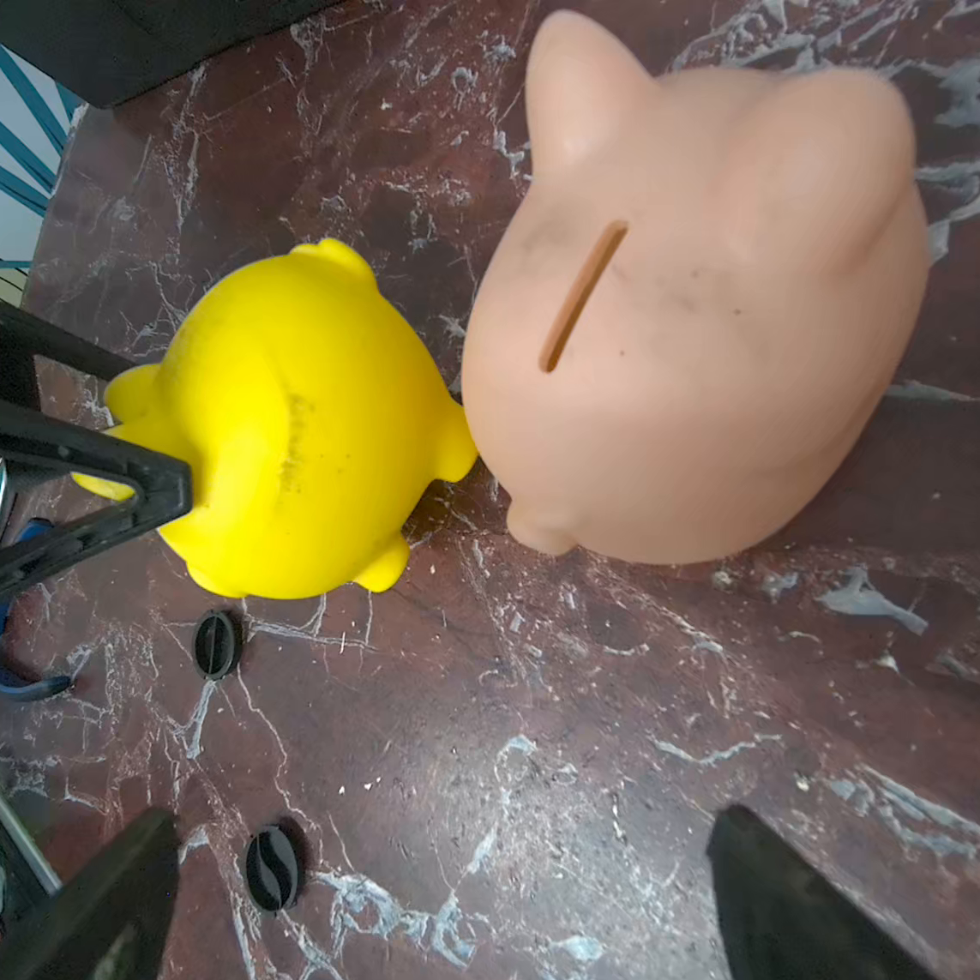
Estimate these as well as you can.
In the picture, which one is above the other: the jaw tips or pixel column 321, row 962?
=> the jaw tips
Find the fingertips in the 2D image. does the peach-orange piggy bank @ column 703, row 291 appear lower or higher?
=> higher
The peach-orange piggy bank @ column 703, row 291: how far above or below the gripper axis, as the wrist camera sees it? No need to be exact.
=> up by 7 cm
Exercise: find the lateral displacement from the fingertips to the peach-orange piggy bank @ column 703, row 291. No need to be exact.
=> right by 5 cm
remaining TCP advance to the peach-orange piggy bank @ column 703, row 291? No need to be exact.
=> 6 cm
